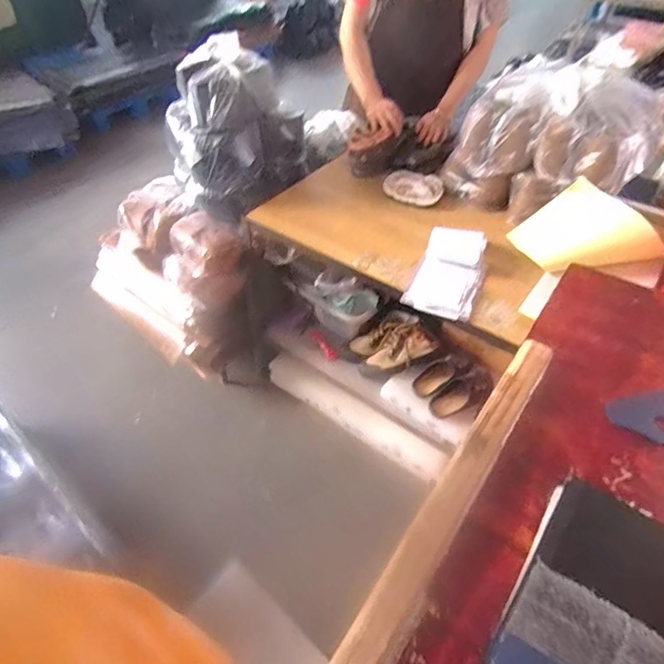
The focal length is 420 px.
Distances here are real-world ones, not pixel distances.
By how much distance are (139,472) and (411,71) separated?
1737mm

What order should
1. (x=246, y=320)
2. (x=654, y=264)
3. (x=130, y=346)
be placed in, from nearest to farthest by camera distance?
1. (x=654, y=264)
2. (x=246, y=320)
3. (x=130, y=346)

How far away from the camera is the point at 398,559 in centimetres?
37.2

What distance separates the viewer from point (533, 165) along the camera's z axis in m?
1.110

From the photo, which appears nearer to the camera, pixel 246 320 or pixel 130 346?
pixel 246 320

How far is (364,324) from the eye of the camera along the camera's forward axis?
4.679 feet

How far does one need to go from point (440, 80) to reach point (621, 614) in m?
1.473

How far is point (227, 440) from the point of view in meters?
1.638

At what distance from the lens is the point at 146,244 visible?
1384 mm

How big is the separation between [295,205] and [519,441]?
99.7 cm

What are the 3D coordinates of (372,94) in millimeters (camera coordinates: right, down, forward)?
(113, -713, 1403)

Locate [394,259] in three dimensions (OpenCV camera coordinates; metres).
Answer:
(0.146, -0.170, 1.092)

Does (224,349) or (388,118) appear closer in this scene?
(388,118)

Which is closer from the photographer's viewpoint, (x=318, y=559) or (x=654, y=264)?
(x=654, y=264)

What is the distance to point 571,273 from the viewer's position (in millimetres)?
691

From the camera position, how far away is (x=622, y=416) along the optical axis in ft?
1.663

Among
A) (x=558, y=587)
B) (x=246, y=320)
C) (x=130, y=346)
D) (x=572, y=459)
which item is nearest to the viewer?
(x=558, y=587)

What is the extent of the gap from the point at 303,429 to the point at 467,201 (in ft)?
3.056

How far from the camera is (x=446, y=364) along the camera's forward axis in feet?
4.321

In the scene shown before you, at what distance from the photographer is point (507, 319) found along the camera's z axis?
3.131 feet

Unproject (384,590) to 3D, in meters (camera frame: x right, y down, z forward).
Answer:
(0.045, 0.226, 0.353)

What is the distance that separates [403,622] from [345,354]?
3.738 ft

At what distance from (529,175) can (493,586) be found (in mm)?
1023
